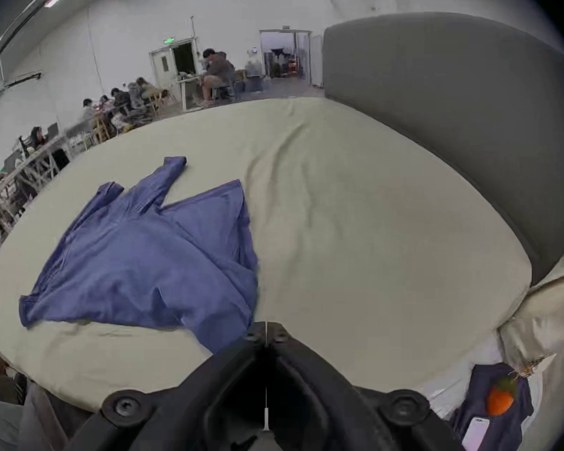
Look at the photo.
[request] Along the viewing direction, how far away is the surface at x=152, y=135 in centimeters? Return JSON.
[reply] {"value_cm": 80}
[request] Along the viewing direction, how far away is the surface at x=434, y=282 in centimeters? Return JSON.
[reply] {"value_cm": 23}
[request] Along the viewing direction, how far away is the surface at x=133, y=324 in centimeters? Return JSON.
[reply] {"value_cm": 20}
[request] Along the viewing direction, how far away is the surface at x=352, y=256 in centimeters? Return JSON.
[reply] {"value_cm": 27}
